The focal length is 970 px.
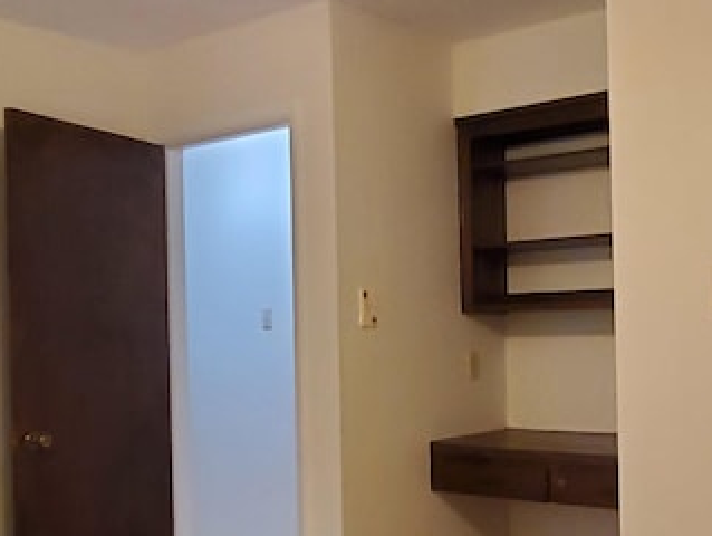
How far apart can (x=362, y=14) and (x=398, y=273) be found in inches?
37.5

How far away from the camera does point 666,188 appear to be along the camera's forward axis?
2.55 m

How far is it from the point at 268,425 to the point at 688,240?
309cm

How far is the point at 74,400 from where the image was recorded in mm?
3606

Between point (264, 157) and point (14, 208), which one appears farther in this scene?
point (264, 157)

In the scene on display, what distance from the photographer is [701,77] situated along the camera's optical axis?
2.49 meters

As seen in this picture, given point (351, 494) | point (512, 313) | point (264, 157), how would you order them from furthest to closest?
1. point (264, 157)
2. point (512, 313)
3. point (351, 494)

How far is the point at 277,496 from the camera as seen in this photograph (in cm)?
509

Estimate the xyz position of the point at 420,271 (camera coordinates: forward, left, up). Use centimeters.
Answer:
(377, -25, -1)

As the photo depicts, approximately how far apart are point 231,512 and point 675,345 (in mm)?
3397

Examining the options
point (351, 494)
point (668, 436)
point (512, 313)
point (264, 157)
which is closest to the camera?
point (668, 436)

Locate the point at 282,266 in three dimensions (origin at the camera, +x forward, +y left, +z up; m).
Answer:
(5.13, 0.37, 0.00)

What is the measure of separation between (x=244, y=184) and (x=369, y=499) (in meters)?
2.33

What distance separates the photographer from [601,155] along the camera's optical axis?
3734mm

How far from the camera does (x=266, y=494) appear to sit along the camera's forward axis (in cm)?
515

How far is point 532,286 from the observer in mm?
3982

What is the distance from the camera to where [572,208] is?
3857 mm

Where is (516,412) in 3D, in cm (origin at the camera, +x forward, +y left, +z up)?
(407, -69, -62)

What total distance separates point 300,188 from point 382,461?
1034mm

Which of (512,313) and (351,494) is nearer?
(351,494)

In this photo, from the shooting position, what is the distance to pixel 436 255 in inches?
151

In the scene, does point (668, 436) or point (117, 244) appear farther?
point (117, 244)

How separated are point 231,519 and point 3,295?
215 cm
